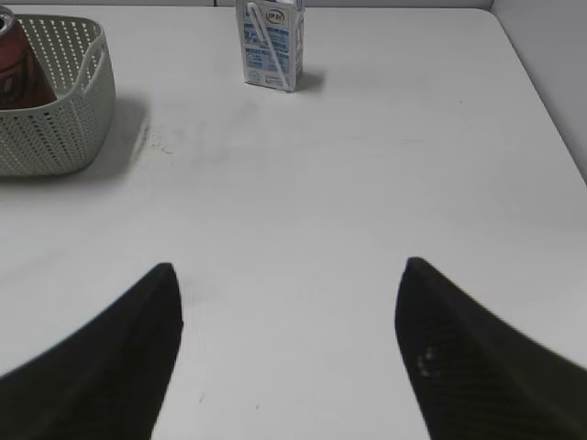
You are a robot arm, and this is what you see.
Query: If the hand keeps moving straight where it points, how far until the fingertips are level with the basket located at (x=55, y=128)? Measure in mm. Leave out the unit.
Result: 286
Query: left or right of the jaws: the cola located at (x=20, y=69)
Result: left
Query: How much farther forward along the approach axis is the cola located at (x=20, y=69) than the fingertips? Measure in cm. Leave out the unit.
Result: 29.6
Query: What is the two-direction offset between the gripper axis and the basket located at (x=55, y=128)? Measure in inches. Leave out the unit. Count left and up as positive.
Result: [7.7, -1.2]
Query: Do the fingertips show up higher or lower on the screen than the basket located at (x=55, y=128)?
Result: lower
